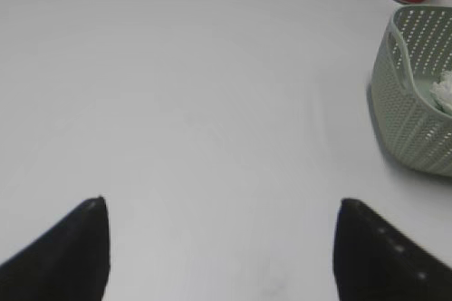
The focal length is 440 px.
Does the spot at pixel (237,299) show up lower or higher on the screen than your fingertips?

lower

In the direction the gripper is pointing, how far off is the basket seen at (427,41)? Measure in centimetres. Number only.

35

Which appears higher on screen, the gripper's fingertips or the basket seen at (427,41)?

the basket seen at (427,41)

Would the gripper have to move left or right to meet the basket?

right

